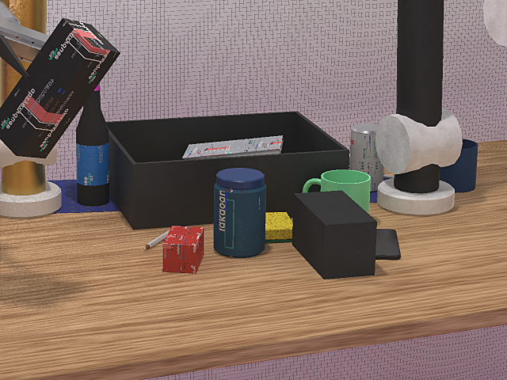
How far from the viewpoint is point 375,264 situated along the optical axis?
2414 millimetres

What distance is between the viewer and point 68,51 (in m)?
2.201

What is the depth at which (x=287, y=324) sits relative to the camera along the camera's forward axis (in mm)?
2210

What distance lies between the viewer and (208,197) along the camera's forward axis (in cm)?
263.9

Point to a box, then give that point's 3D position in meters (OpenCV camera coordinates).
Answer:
(334, 234), at (0.130, 0.072, 2.379)

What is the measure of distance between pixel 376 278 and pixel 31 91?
0.632 m

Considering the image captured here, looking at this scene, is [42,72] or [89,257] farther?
[89,257]

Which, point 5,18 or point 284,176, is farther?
point 284,176

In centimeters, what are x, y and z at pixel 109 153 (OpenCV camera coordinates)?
(-26.8, -6.7, 277.6)

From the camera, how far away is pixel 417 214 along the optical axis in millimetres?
2718

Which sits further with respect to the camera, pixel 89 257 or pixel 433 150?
pixel 433 150

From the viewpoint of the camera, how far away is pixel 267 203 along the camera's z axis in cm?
267.5

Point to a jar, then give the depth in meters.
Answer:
(239, 213), 2.458 meters

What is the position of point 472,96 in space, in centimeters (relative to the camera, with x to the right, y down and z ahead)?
(52.9, -22.5, 359.7)

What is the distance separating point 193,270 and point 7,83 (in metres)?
0.491

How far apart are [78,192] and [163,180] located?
8.70 inches

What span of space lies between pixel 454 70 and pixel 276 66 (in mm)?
467

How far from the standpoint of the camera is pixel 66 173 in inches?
127.95

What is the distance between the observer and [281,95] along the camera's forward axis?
3398 millimetres
